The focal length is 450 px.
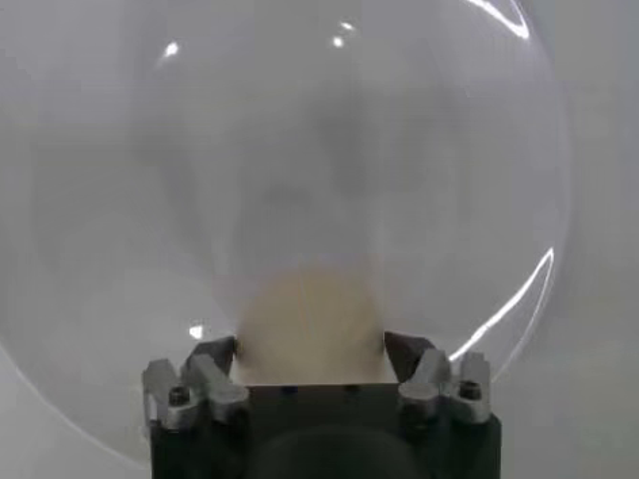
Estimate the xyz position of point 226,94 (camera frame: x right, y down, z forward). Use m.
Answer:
(-0.050, -0.079, 0.241)

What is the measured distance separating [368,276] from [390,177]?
5.7 cm

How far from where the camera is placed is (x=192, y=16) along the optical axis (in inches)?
9.31

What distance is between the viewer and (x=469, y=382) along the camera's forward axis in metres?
0.166

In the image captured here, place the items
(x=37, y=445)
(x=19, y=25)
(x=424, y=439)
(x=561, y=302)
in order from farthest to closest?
(x=561, y=302)
(x=37, y=445)
(x=19, y=25)
(x=424, y=439)

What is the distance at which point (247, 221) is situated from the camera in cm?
24.4

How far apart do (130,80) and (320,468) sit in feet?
0.691

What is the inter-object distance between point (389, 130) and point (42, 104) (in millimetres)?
182

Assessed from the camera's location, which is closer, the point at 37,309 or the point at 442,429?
the point at 442,429

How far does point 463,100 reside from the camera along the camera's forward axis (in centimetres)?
25.1

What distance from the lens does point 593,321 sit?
0.272m

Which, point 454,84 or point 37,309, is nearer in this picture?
point 37,309

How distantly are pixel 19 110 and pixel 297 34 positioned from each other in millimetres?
148

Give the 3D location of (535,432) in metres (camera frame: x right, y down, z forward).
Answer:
(0.129, 0.115, 0.266)

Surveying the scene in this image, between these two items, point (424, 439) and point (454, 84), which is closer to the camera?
point (424, 439)

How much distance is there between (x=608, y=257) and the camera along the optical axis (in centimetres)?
27.3

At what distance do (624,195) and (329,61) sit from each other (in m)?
0.194

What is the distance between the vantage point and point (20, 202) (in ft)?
0.715

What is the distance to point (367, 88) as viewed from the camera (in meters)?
0.250

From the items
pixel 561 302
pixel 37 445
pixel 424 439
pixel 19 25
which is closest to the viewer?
pixel 424 439

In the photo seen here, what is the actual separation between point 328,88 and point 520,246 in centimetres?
13.9

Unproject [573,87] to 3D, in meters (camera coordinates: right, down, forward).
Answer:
(0.151, -0.090, 0.272)

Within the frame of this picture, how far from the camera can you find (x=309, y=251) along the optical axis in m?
0.248
